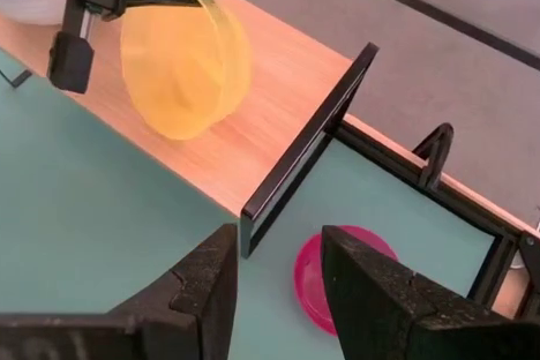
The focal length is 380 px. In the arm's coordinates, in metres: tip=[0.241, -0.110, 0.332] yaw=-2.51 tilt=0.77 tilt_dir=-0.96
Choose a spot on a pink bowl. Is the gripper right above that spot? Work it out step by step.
Pink bowl: at (312, 280)
Going straight down, the gripper lands at: (248, 315)
Offset right in the picture ≈ 0.074 m
Offset up in the picture ≈ 0.038 m
Picture right, in the arm's axes = (cos(yaw), sin(yaw)) = (cos(-2.51), sin(-2.51)) = (-0.807, -0.590)
Picture up, in the arm's axes = (-sin(yaw), cos(yaw)) = (0.590, -0.807)
Move = offset right * picture right + offset up * picture up = 0.074 * (-0.807, -0.590) + 0.038 * (0.590, -0.807) = (-0.037, -0.074) m
Target = tip + move = (0.241, -0.110) + (-0.037, -0.074) = (0.204, -0.184) m
Distance to move = sqrt((-0.037)^2 + (-0.074)^2) = 0.083 m
Lined up (within 0.02 m)? 0.083 >= 0.02, so no
